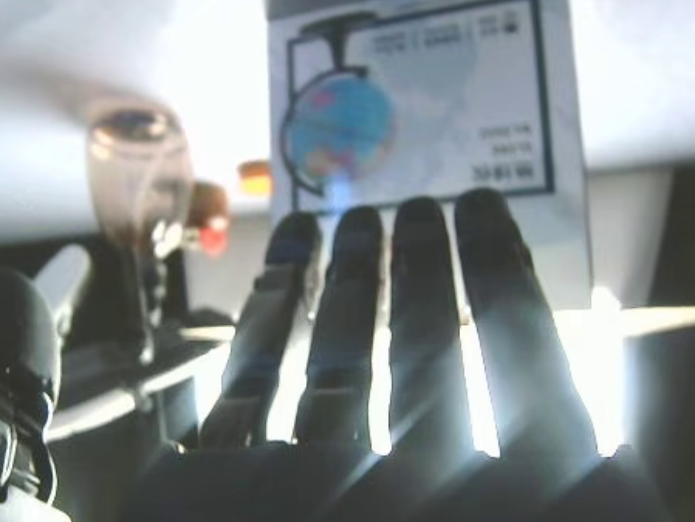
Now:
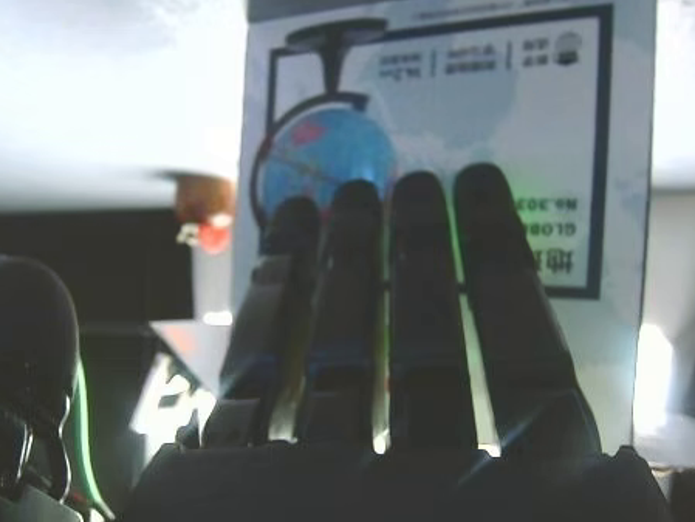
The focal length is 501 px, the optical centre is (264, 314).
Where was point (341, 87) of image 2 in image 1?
[346, 63]
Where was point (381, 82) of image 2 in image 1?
[377, 56]
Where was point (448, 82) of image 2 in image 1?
[427, 52]
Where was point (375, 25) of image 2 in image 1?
[367, 16]
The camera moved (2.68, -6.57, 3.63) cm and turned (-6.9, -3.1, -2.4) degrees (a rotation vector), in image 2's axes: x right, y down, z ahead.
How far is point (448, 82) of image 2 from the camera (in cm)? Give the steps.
Same point in image 1: (427, 52)
Lens distortion: small
Without the rotation = (427, 52) rotated by (6.9, 3.1, 2.4) degrees = (485, -29)
Disparity in y = -29 - 82 = -111 px
Pixels from centre = -29 - 314 = -343 px
Depth = (focal length * move down - pixels from centre * move ahead) / disparity = (501 * (-6.57) - (-343) * 3.63) / (-111) = (-3291.57 - (-1245.09)) / (-111) = -2046.48 / (-111) = 18.4 cm
